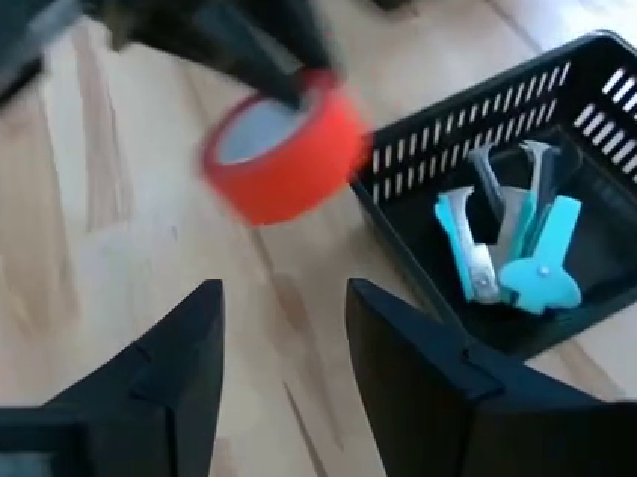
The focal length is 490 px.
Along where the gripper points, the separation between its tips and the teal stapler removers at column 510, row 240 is 4.3 in.
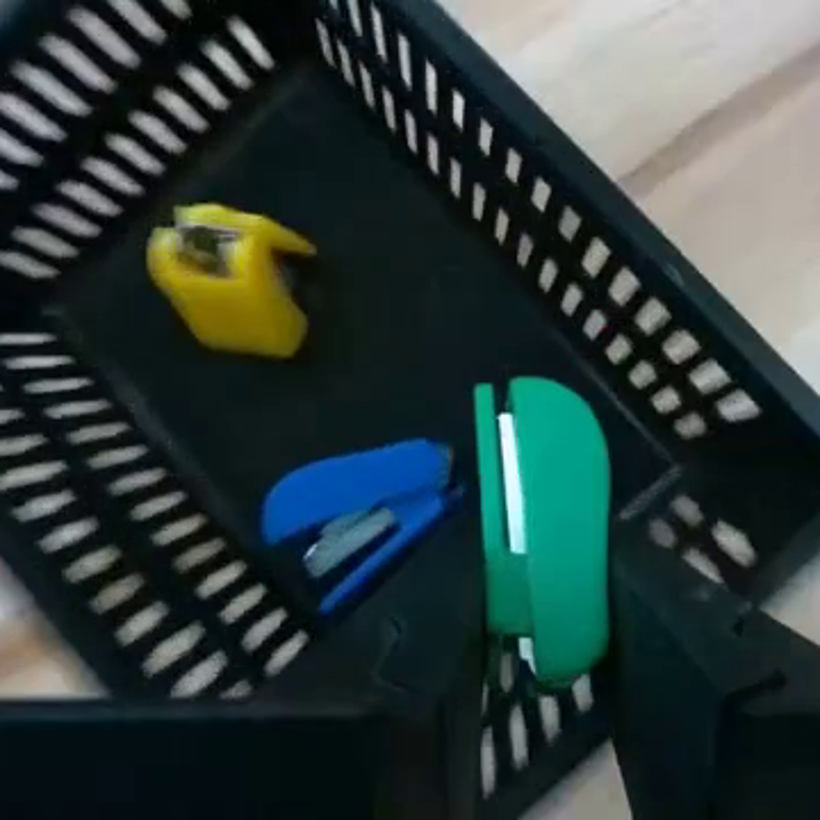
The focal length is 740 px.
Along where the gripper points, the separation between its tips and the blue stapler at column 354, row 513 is 1.6 in.
